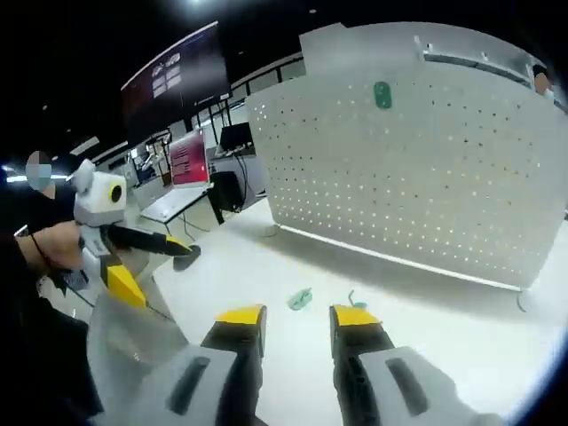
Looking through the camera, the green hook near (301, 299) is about 31.4 cm away.
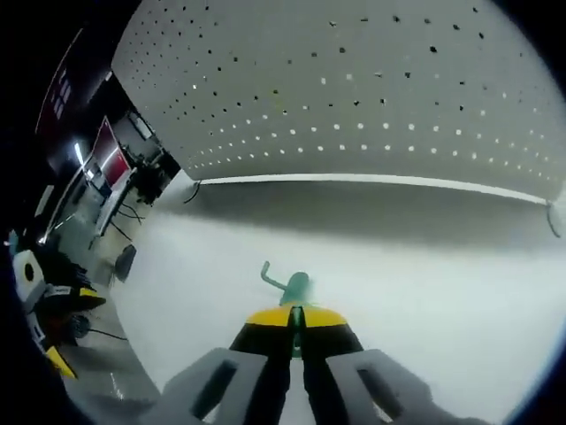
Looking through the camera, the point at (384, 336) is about 11.6 cm away.
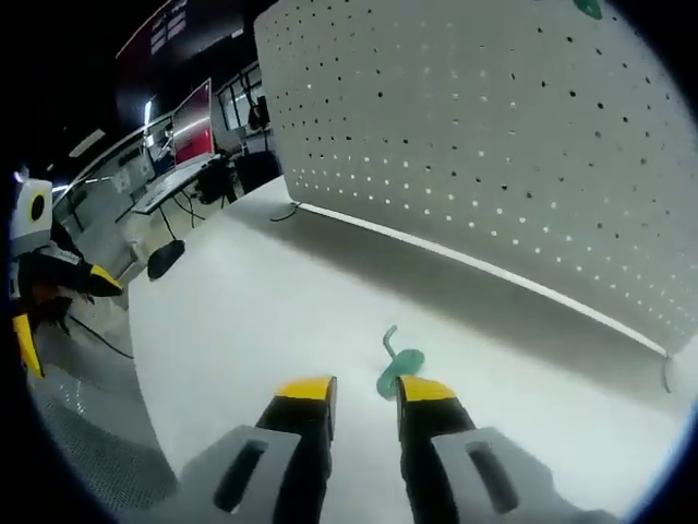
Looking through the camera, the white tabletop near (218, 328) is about 21.7 cm away.
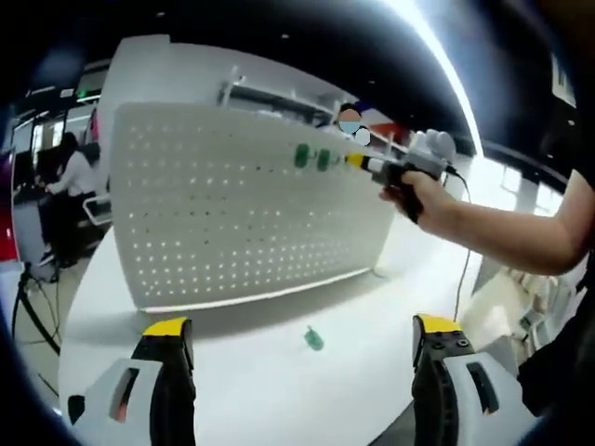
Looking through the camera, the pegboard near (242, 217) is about 32.8 cm away.
